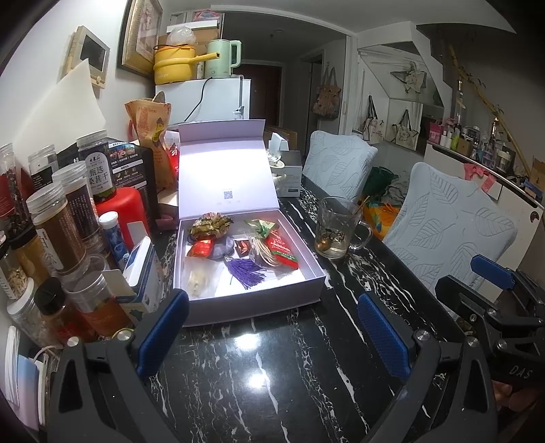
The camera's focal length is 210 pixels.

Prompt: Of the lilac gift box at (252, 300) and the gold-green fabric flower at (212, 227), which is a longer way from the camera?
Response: The gold-green fabric flower

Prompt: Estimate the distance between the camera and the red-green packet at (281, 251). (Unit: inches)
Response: 15.1 inches

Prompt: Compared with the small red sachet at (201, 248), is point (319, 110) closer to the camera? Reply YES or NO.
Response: NO

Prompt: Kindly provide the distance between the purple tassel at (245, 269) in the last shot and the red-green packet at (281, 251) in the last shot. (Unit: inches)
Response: 2.9 inches

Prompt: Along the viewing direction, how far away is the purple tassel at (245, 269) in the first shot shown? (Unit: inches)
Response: 14.7 inches

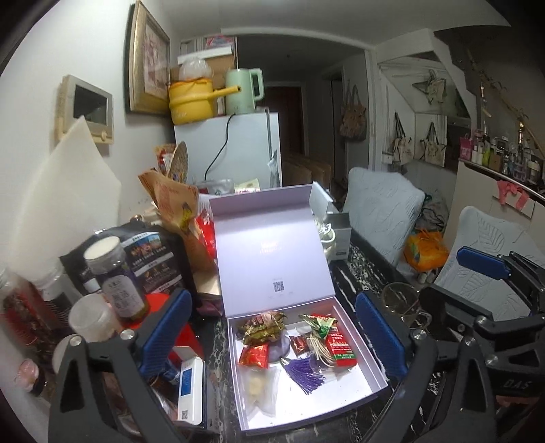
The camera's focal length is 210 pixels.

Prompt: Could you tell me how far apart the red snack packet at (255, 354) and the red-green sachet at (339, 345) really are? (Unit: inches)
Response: 6.0 inches

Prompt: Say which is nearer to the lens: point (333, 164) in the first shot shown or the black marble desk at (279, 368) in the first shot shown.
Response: The black marble desk at (279, 368) in the first shot shown

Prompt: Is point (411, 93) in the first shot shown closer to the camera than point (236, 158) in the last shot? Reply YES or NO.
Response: NO

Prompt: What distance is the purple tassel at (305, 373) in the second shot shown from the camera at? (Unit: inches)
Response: 11.8 inches

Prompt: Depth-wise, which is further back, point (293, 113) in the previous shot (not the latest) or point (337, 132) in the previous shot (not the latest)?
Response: Point (293, 113) in the previous shot (not the latest)

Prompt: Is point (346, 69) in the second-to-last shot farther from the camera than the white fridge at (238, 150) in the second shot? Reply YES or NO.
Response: YES

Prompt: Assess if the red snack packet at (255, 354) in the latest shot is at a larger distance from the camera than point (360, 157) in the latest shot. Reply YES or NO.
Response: NO

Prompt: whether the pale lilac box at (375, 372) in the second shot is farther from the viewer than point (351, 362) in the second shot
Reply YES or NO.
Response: NO

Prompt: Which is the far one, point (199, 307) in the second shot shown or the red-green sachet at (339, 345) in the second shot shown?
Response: Point (199, 307) in the second shot shown

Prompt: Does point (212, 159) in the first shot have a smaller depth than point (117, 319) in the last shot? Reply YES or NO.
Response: NO

